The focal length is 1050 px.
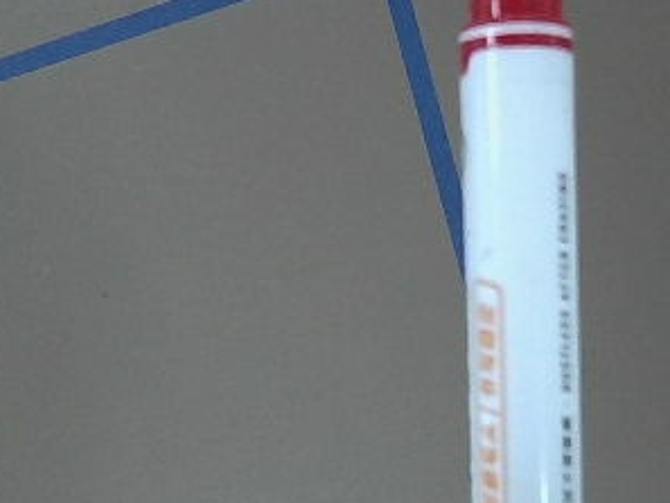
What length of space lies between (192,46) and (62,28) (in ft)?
0.21

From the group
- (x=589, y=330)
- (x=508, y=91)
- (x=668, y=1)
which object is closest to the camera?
(x=508, y=91)

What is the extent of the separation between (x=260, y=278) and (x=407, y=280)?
0.07 metres

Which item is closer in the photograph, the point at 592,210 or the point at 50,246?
the point at 592,210

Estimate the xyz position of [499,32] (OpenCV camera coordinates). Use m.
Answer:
(0.020, -0.027, 0.127)

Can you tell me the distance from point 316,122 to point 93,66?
109 millimetres

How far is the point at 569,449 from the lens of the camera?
5.06 inches

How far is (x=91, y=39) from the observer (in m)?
0.49

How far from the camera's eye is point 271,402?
0.49m

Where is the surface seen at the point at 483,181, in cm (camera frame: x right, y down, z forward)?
(1.9, -0.9, 12.9)

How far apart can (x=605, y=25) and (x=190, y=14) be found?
18.2 centimetres

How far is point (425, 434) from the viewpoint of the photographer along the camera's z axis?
1.525 feet

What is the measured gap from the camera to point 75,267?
1.669ft

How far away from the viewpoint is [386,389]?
468mm

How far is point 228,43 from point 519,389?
365mm

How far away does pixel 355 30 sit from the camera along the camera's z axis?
1.475 feet

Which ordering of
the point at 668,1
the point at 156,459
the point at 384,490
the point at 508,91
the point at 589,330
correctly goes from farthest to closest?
the point at 156,459 → the point at 384,490 → the point at 589,330 → the point at 668,1 → the point at 508,91

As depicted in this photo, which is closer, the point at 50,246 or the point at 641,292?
the point at 641,292

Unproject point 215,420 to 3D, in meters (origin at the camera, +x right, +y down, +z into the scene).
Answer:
(-0.055, 0.079, 0.497)

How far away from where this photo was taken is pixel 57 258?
51.1cm

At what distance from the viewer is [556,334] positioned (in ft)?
0.42

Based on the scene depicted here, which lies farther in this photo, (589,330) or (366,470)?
(366,470)

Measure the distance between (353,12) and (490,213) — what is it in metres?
0.34
